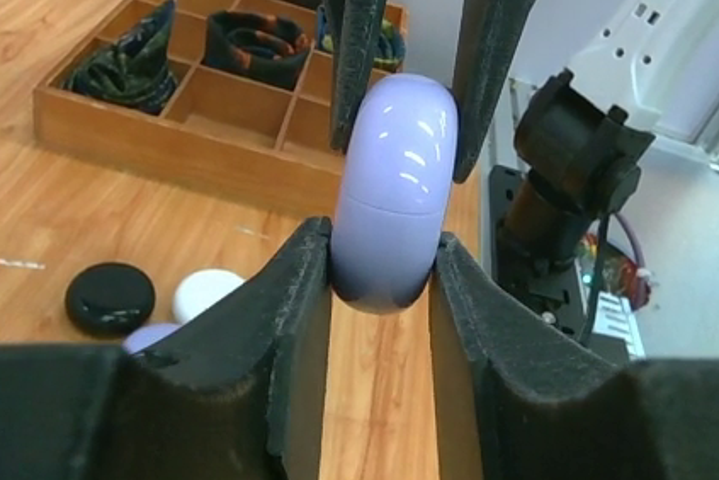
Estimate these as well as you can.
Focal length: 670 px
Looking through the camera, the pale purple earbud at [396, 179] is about 0.12 m away.
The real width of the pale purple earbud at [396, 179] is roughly 0.02 m.
